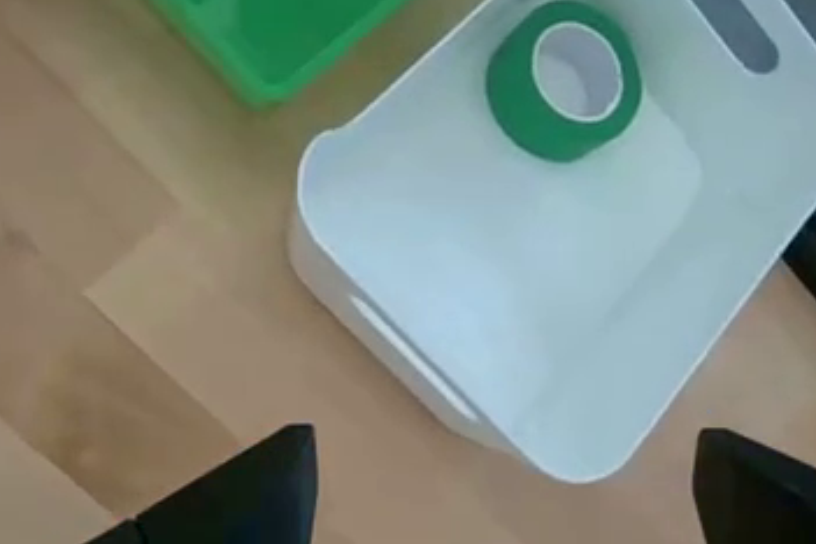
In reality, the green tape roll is 64 millimetres wide.
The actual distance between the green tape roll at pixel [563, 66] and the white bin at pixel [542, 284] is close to 92 millimetres.
